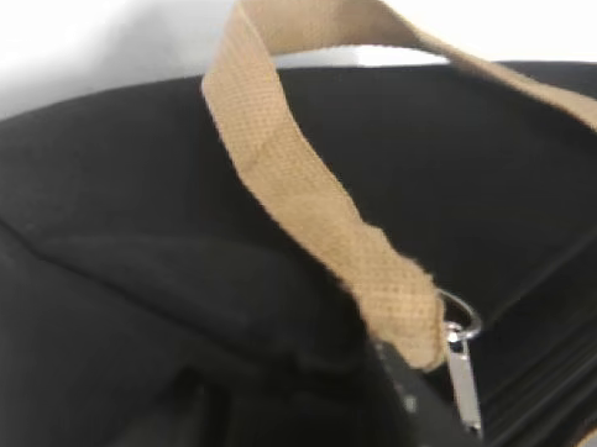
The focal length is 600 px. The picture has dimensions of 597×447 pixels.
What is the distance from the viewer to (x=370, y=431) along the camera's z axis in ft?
0.336

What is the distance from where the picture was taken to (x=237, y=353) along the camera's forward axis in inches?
3.77

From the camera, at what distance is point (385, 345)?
0.363 ft

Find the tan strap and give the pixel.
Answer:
(320, 192)

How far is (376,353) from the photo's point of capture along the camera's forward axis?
10.8cm

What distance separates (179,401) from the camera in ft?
0.297

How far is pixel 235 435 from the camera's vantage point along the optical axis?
0.317ft

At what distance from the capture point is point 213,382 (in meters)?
0.098
